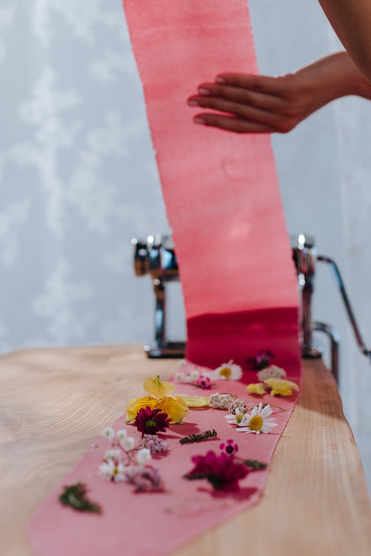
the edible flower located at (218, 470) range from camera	69.4 cm
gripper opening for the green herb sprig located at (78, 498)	1.9 cm
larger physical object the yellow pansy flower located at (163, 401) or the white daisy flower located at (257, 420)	the yellow pansy flower
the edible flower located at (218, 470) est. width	3.9 cm
